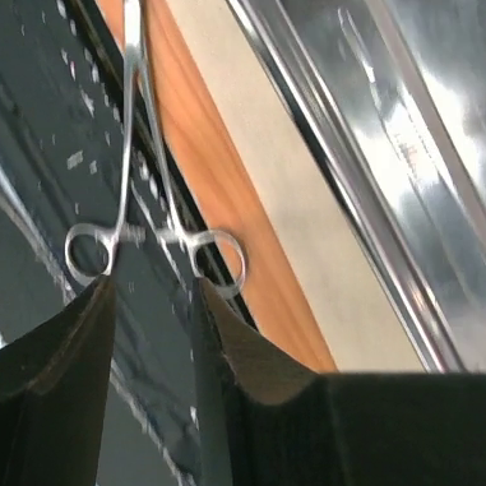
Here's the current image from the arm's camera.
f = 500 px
Question: Depth of the shiny rectangular steel tray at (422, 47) from the viewer? Roughly is fine.
Answer: 158 millimetres

Question: Do we move right or left to line up with the shiny rectangular steel tray?
Answer: right

